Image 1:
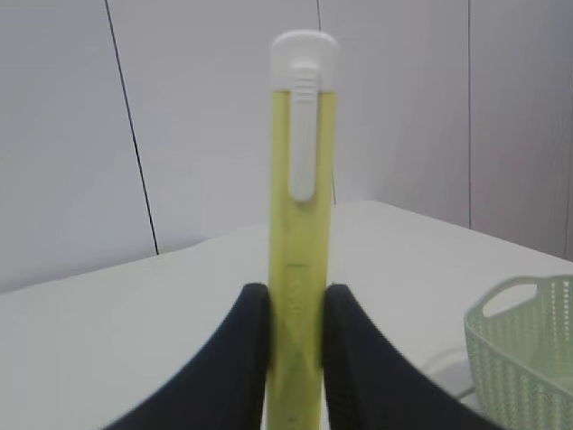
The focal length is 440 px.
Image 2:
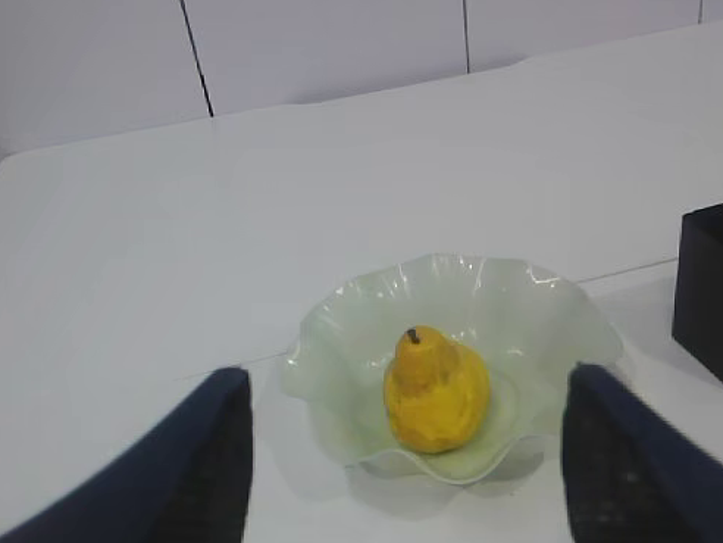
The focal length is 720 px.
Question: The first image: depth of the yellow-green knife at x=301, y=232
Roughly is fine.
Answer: 103 mm.

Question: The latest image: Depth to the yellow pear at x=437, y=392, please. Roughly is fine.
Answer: Roughly 438 mm from the viewpoint.

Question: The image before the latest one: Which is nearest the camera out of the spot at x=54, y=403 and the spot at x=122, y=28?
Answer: The spot at x=54, y=403 is in front.

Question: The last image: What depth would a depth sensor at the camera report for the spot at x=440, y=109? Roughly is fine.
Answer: Looks like 985 mm.

